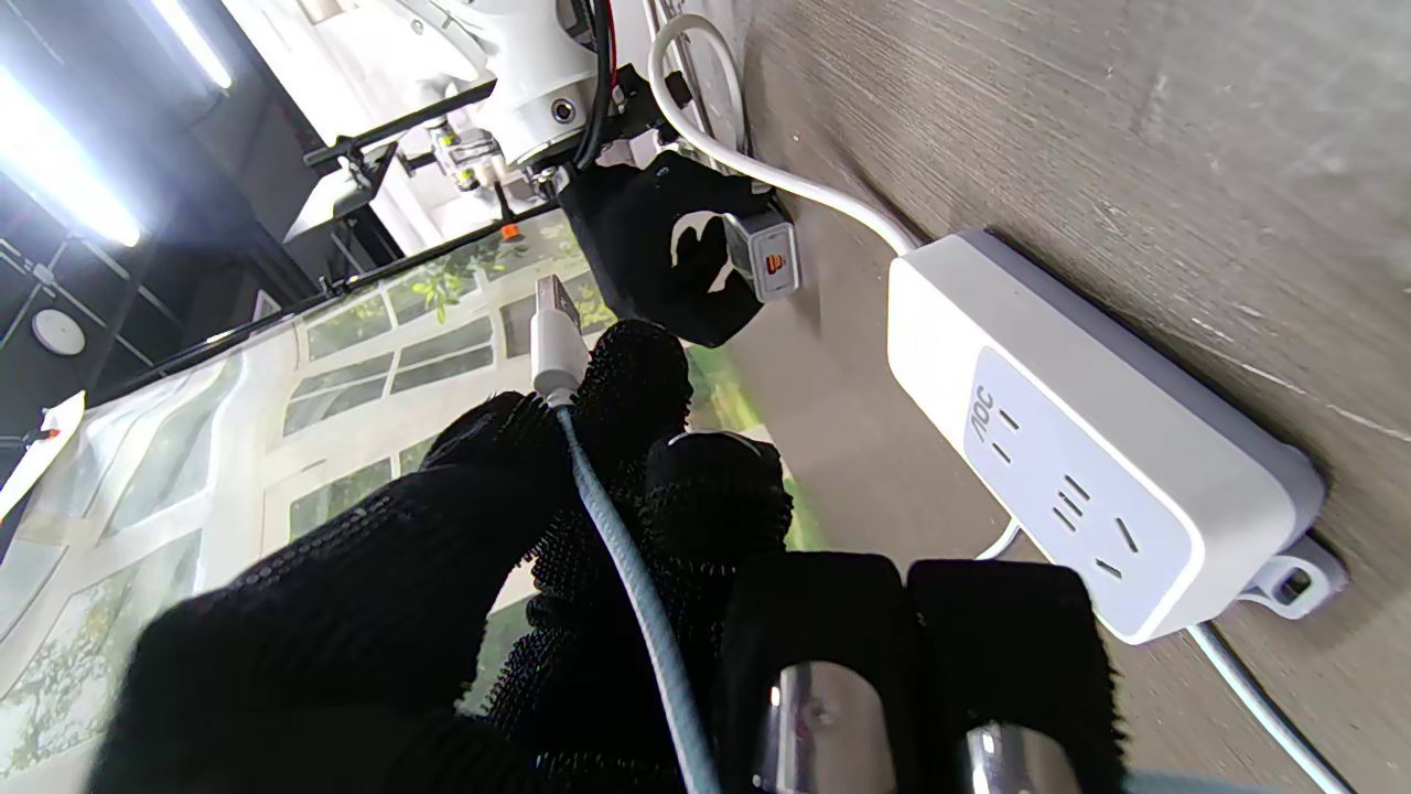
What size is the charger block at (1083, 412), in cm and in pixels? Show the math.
Actual size ≈ 10.4 cm
Endpoints: (925, 246), (1247, 585)
Size in pixels = √((1247 − 925)² + (585 − 246)²) = 468 px
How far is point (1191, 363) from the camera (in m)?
0.123
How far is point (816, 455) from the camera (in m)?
0.492
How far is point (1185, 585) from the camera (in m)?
0.111
